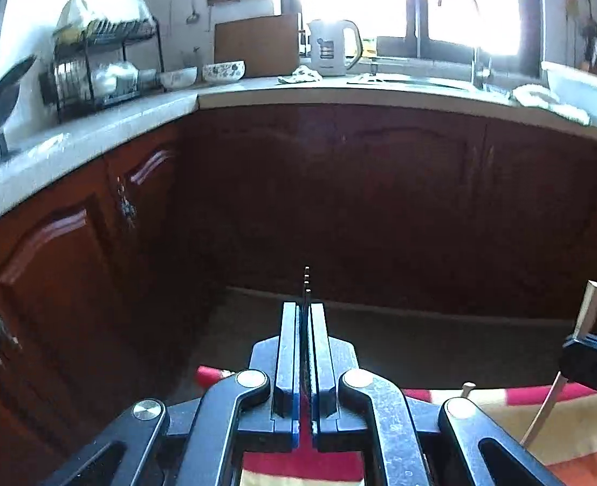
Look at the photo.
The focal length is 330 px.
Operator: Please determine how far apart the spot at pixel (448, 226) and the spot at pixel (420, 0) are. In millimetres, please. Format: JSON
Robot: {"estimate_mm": 954}
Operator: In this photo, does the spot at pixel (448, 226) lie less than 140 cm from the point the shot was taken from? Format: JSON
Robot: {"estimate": true}
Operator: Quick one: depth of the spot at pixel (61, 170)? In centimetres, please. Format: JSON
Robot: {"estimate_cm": 47}
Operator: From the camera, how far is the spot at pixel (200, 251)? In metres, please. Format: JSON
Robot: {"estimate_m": 1.06}
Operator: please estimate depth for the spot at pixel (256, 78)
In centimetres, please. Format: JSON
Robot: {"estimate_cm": 119}
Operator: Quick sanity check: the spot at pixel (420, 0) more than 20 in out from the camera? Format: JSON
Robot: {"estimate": true}
